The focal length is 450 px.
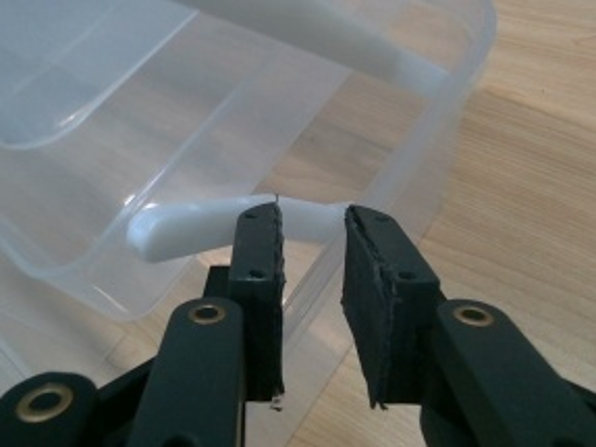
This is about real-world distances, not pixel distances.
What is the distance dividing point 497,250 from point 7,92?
1.150ft

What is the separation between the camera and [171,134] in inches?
11.11

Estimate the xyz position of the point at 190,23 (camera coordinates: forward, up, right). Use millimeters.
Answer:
(332, 150, -81)

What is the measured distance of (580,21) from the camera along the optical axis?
27.3cm

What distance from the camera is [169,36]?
0.328 metres

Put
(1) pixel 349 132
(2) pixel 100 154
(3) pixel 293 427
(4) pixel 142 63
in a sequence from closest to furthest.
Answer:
(3) pixel 293 427 → (1) pixel 349 132 → (2) pixel 100 154 → (4) pixel 142 63

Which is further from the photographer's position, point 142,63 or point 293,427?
point 142,63

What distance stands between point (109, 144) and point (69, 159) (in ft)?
0.092

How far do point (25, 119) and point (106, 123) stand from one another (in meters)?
0.068

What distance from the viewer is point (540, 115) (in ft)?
0.798

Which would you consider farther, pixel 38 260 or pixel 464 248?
pixel 38 260

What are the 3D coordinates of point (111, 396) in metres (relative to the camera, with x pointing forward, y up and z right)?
(0.063, -0.024, -0.026)

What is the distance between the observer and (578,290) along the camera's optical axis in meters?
0.195

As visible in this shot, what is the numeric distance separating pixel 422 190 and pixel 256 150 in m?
0.105

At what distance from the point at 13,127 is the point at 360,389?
292 millimetres

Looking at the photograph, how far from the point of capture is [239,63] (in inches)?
11.90

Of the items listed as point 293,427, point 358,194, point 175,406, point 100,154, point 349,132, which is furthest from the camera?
point 100,154

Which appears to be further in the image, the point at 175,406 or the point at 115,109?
the point at 115,109

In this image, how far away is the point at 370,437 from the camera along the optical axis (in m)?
0.178

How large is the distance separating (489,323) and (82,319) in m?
0.213

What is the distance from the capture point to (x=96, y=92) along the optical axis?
311mm

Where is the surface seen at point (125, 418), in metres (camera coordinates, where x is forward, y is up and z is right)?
(0.064, -0.028, -0.025)

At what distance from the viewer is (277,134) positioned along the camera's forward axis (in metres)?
0.266
